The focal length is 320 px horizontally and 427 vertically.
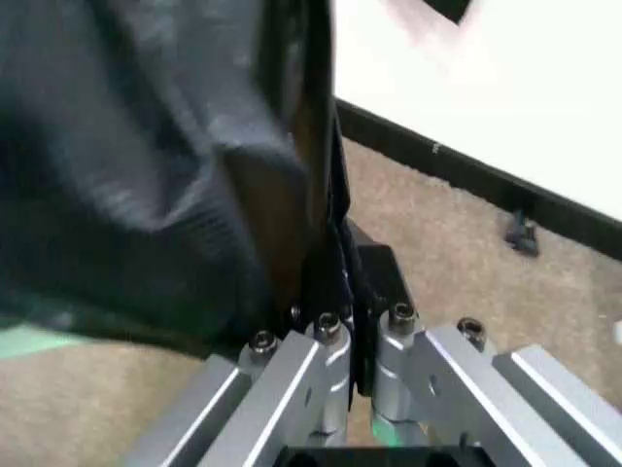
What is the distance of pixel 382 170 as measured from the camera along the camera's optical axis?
522 millimetres

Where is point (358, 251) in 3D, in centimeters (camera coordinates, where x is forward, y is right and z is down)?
(11.8, 1.9, 0.5)

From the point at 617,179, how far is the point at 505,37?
0.686 feet

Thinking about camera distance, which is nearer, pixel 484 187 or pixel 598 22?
pixel 598 22

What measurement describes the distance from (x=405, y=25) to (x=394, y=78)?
2.30 inches

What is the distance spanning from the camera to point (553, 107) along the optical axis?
1.253 ft

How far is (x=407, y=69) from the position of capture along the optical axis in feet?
1.411

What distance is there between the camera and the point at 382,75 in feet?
1.479

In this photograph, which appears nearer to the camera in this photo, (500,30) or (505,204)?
(500,30)

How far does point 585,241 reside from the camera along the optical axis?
0.476 m

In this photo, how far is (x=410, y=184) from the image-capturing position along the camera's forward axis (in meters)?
0.512

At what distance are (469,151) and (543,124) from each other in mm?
91

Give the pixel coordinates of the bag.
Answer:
(156, 146)

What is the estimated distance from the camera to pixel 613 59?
0.331m

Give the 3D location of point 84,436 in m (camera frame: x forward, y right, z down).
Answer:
(0.355, -0.254, 0.172)

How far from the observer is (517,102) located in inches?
15.61

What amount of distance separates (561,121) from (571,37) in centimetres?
8.1
